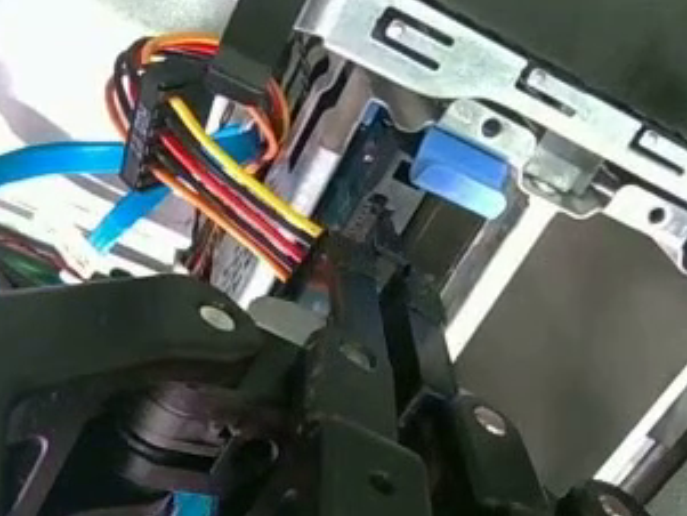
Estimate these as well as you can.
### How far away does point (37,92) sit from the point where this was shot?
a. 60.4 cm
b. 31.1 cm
b

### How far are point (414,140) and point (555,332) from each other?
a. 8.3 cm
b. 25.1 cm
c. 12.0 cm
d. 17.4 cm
c

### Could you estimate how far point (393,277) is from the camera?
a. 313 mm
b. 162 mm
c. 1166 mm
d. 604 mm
b

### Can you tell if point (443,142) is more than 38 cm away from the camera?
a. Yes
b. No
b

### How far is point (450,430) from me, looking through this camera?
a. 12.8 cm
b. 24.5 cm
a

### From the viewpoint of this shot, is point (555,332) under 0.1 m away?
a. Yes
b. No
b

